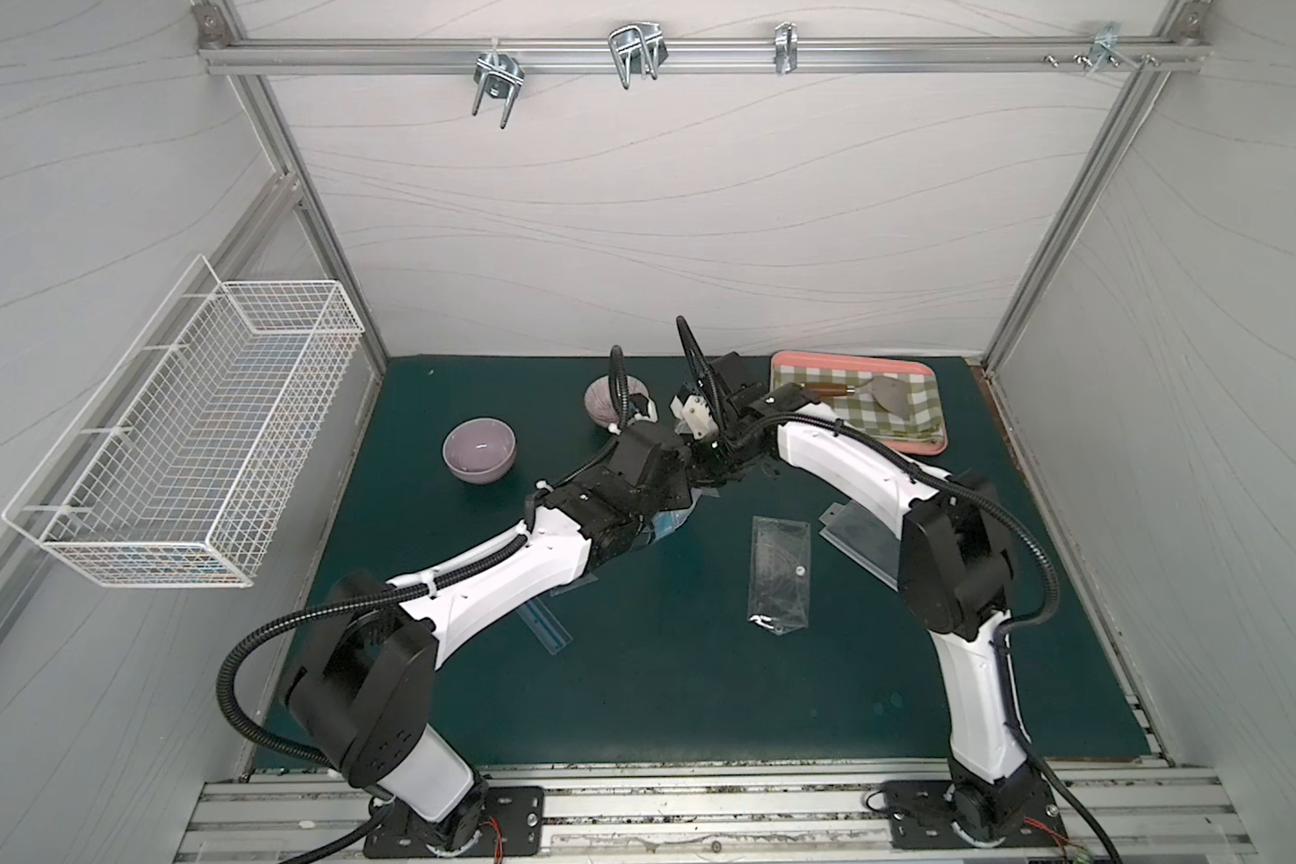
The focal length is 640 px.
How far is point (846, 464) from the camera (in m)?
0.627
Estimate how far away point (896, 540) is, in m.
0.564
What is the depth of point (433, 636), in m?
0.449
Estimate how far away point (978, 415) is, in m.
1.171
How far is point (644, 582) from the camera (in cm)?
95.4
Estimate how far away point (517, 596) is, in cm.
53.8
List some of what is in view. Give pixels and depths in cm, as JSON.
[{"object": "wooden handled metal scraper", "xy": [891, 393], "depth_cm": 117.5}, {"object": "plain lilac bowl", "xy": [480, 450], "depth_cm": 107.0}]
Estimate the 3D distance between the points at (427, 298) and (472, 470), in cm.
33.9
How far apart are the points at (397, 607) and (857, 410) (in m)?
0.888
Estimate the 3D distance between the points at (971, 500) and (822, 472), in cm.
14.6
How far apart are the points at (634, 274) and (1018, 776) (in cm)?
88.1
